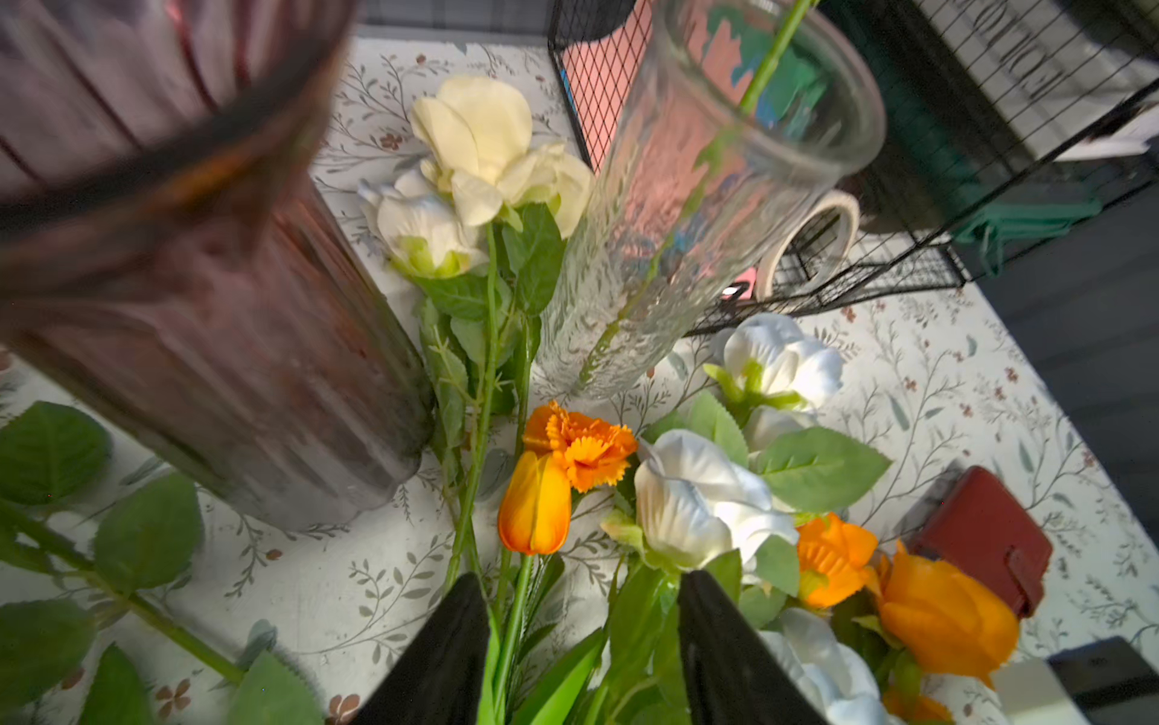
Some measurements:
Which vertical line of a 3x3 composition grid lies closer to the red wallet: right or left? Right
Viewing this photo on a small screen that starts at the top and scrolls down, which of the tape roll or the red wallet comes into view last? The red wallet
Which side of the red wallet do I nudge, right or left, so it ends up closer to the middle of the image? Right
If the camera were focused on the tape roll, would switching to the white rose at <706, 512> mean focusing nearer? Yes
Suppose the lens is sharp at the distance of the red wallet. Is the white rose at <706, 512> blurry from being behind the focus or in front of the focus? In front of the focus
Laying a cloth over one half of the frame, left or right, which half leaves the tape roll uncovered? Left
